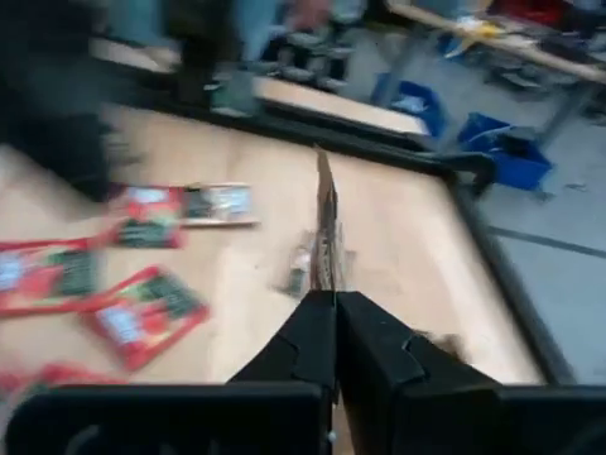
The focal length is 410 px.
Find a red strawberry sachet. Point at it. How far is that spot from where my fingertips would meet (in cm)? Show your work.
Where the fingertips would meet: at (332, 298), depth ~ 10.9 cm
Red strawberry sachet: at (152, 310), depth ~ 30.1 cm
Forward = object depth - fingertip depth = 30.1 - 10.9 = 19.2 cm
Right of the fingertips ~ -11.4 cm
Down from the fingertips ~ 4.2 cm
Straight-line distance = sqrt(forward**2 + right**2 + down**2) = sqrt(19.2**2 + (-11.4)**2 + 4.2**2) = 22.7 cm
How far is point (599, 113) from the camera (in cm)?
427.8
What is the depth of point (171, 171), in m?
0.430
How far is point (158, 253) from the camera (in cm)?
34.7
